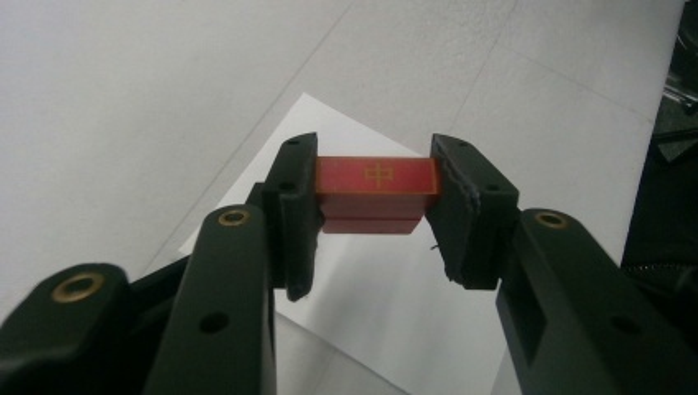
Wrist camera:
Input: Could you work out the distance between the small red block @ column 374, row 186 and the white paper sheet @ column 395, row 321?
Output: 8.6 centimeters.
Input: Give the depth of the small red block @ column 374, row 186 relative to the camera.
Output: 10.1 centimeters.
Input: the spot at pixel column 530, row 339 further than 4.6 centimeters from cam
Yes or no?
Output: Yes.
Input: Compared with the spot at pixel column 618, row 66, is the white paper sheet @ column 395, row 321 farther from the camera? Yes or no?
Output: No.
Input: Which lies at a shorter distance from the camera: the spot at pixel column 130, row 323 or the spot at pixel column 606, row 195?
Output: The spot at pixel column 130, row 323.
